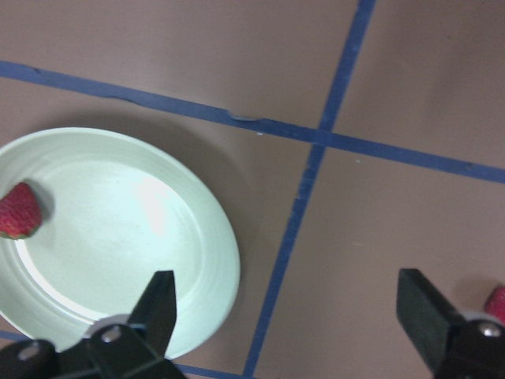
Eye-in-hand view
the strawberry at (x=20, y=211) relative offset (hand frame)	Left 17.2 centimeters, then up 0.5 centimeters, then forward 8.5 centimeters
